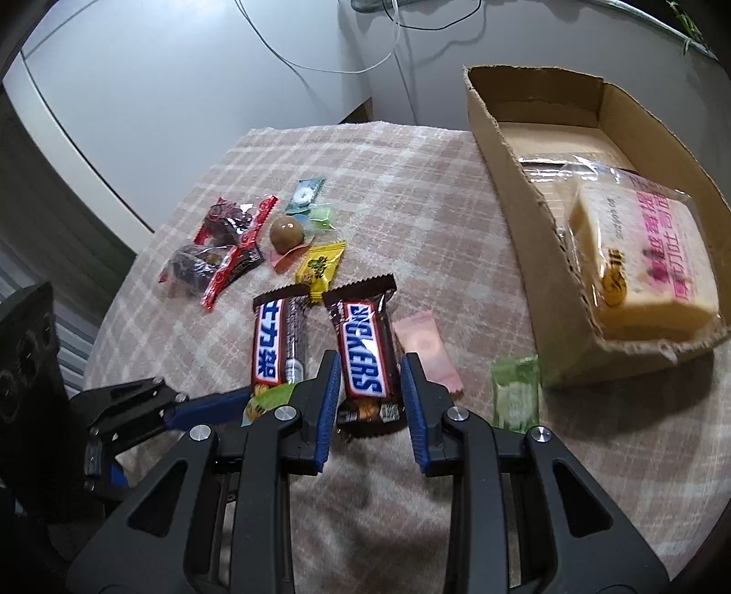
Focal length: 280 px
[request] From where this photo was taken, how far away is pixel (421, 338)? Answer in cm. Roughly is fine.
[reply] 14 cm
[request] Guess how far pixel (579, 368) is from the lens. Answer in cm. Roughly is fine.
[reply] 8 cm
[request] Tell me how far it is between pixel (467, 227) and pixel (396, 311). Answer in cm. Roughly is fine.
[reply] 7 cm
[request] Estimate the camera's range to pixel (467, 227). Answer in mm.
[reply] 173 mm
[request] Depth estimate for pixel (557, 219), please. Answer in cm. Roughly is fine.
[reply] 15 cm
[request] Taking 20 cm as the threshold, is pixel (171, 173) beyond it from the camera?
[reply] yes
